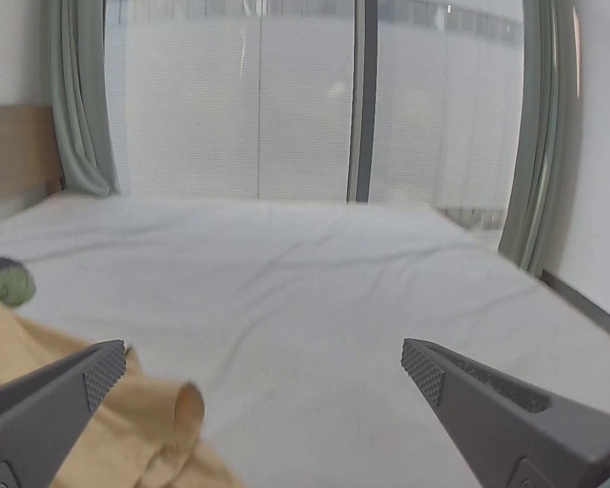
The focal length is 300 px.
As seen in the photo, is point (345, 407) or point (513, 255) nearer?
point (345, 407)

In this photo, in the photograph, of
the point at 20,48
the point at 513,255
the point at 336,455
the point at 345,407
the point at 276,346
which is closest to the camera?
the point at 336,455

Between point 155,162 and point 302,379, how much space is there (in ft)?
4.65

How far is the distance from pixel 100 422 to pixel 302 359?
0.32m

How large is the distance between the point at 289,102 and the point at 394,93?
1.740 ft

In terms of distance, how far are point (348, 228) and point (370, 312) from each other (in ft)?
1.69

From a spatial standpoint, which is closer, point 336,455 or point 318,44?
point 336,455

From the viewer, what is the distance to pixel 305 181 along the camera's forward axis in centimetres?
157.5

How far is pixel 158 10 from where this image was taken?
3.725 ft

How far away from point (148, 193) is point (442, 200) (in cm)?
161.9

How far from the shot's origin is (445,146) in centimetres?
147.4

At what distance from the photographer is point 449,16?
1216mm

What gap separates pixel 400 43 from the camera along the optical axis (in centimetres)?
125.6

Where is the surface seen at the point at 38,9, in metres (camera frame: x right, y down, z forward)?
(-1.359, -1.166, 0.855)

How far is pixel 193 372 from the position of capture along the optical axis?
0.45 meters

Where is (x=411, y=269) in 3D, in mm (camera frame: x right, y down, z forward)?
(301, 75, 845)

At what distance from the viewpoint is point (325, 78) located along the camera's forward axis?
4.562 feet

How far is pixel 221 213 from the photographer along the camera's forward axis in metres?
1.20

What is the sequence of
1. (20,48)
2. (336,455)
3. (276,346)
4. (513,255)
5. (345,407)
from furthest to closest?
(513,255) > (20,48) > (276,346) > (345,407) > (336,455)

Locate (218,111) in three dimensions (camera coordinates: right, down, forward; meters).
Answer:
(-0.440, -0.674, 1.394)

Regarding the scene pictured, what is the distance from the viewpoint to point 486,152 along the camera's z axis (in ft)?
4.93

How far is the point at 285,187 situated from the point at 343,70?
0.69m

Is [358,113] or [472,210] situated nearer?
[358,113]
